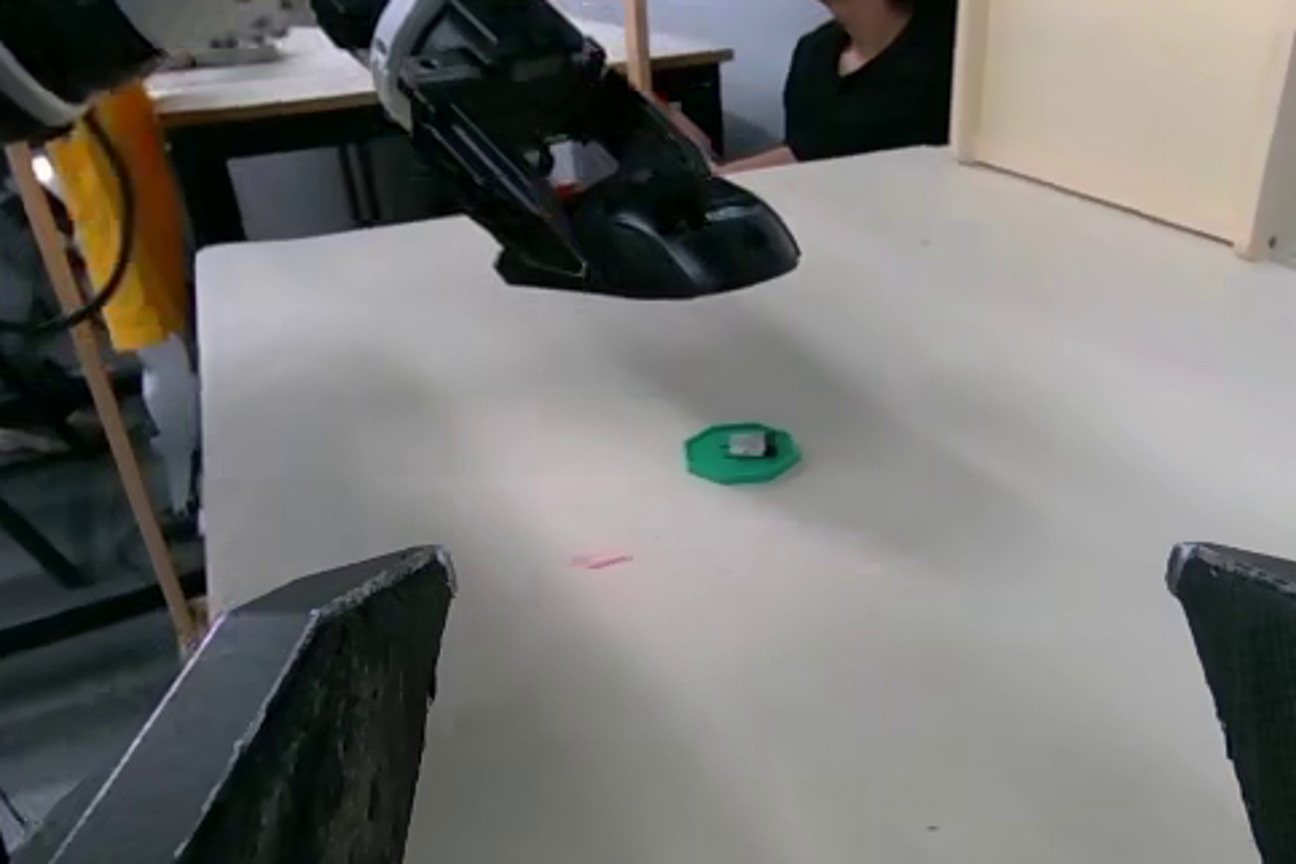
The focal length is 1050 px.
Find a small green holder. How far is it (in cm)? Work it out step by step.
Pixel: (715, 460)
Opposite edges: (688, 454), (800, 454)
Apparent size = 800 - 688 = 112 px
Real size ≈ 4.6 cm
Distance = focal length × real size / apparent size = 1050 × 4.6 / 112 = 43.1 cm
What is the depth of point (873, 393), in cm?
47.4
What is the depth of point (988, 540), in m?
0.37
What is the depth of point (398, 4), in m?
0.32
